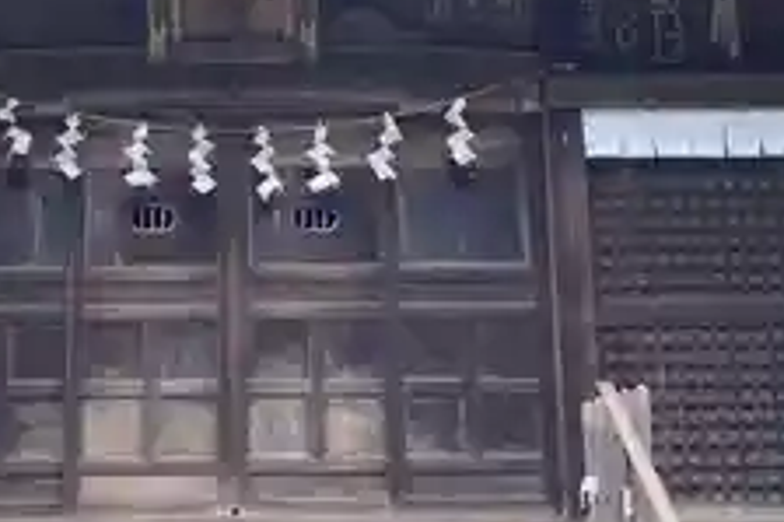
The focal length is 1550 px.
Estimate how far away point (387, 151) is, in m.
7.14
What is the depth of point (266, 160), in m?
7.17
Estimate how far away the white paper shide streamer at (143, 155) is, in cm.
706.2
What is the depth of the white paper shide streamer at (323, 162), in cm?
706.6
